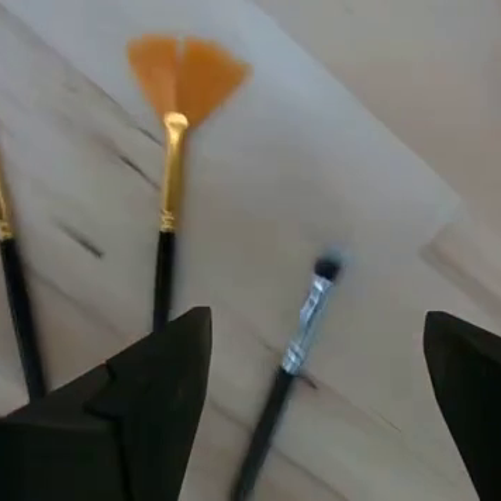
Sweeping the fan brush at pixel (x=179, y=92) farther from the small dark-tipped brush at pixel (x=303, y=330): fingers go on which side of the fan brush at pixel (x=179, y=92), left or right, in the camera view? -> Right.
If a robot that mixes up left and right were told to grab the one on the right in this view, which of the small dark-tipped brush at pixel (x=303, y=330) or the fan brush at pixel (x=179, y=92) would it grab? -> The fan brush.
